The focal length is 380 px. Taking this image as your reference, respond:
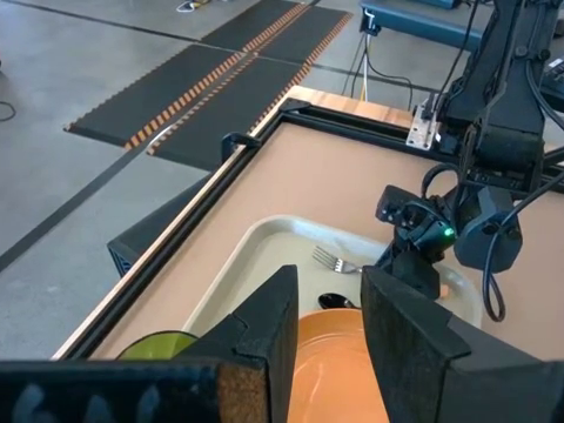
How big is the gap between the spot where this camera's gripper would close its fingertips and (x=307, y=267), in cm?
48.4

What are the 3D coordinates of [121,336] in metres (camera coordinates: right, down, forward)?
(-0.220, 0.172, 0.525)

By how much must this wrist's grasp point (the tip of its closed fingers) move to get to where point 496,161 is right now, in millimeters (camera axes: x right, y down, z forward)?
(218, -75, 293)

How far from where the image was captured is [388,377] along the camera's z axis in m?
0.082

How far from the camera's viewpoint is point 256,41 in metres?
3.848

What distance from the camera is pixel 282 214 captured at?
0.681m

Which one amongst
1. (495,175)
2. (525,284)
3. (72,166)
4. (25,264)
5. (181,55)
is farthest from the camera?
(181,55)

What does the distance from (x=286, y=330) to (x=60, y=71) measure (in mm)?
4012

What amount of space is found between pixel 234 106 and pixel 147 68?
1035 millimetres

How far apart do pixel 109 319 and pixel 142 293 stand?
59 mm

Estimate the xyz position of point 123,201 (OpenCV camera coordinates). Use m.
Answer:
(-0.900, -0.056, 2.198)

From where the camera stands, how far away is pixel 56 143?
102.70 inches

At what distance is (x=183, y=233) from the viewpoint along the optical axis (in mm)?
641

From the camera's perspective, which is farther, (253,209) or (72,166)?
(72,166)

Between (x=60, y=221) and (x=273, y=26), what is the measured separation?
122.62 inches

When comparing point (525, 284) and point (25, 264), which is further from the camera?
point (25, 264)

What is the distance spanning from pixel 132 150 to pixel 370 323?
8.855ft

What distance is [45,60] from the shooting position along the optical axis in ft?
11.501

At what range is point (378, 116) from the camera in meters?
0.925

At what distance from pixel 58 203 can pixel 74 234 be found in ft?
0.994

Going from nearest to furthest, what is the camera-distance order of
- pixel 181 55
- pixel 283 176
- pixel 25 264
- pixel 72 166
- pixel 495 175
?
1. pixel 495 175
2. pixel 283 176
3. pixel 25 264
4. pixel 72 166
5. pixel 181 55

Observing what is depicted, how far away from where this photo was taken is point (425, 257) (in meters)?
0.476

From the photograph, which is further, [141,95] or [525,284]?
[141,95]

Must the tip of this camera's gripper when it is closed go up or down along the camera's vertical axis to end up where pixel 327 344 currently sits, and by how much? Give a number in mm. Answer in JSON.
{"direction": "down", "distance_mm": 150}

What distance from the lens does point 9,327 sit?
1632 millimetres

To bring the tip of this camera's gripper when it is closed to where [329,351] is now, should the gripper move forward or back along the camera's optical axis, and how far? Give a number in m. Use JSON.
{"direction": "forward", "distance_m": 0.366}

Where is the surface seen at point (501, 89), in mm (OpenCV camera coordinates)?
(240, -133, 405)
